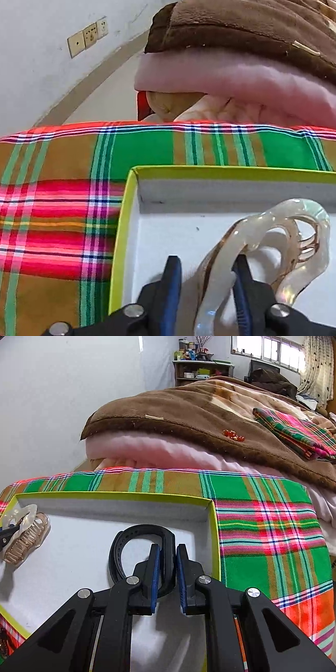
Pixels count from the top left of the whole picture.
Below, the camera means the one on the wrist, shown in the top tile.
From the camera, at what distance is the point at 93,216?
0.150m

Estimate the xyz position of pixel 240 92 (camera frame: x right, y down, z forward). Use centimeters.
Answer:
(9.1, -10.0, 30.6)

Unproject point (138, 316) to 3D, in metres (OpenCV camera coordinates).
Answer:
(-0.011, 0.047, 0.070)

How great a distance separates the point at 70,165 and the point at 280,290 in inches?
6.12

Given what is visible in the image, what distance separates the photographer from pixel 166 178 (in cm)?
13.8

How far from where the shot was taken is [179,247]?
0.138m

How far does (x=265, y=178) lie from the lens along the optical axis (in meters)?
0.134

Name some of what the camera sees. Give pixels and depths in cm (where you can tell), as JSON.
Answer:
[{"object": "white wall", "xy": [5, 20]}, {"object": "shallow yellow-green box", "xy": [122, 244], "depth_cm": 11.2}]

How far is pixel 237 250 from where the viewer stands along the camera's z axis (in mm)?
95

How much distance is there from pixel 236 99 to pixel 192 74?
0.070m

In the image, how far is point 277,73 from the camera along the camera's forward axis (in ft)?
0.915

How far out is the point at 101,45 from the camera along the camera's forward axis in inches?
40.35

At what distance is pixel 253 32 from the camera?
0.283 metres

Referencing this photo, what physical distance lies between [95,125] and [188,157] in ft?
0.281

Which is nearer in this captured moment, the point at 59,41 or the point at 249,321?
the point at 249,321

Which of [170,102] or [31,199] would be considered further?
[170,102]

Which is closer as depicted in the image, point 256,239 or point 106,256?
point 256,239

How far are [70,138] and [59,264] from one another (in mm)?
99
